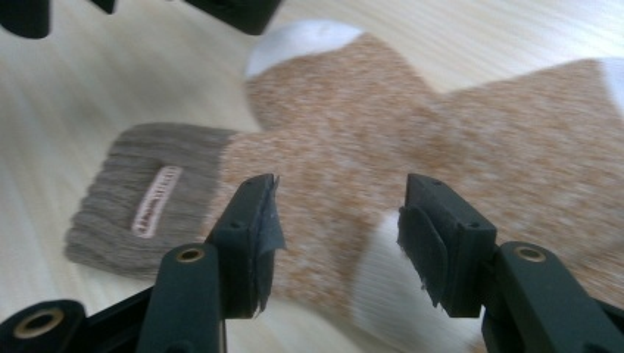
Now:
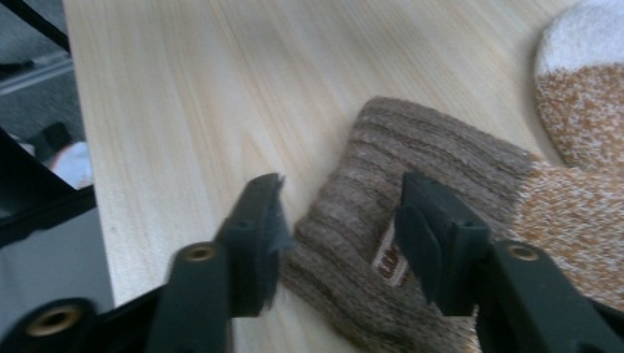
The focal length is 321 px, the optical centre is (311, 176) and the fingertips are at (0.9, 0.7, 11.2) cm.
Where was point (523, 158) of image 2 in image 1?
[223, 135]
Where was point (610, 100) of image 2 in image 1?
[280, 86]
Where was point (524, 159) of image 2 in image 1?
[223, 135]
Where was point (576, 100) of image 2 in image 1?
[262, 91]
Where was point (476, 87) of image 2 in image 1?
[217, 101]
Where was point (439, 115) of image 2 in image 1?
[174, 125]
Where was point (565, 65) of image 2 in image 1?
[255, 72]
